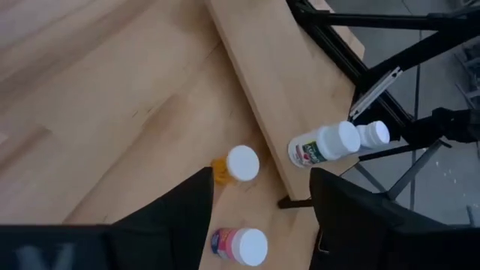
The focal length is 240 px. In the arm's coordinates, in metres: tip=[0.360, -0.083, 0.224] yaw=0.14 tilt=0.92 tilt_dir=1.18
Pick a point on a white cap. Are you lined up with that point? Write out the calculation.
White cap: pixel (242, 158)
Where the gripper would land, going straight down: (144, 218)
Error right in the image ≈ 0.093 m
Error up in the image ≈ 0.071 m
Image right, in the arm's axes = (cos(yaw), sin(yaw)) = (cos(0.14), sin(0.14)) = (0.990, 0.140)
Image up, in the arm's axes = (-sin(yaw), cos(yaw)) = (-0.140, 0.990)
Move = error right × image right + error up × image up = 0.093 × (0.990, 0.140) + 0.071 × (-0.140, 0.990) = (0.082, 0.083) m
Target = tip + move = (0.360, -0.083) + (0.082, 0.083) = (0.442, 0.000) m
Distance to move = √(0.082² + 0.083²) = 0.117 m
Lined up (within 0.02 m)? 0.117 ≥ 0.02, so no
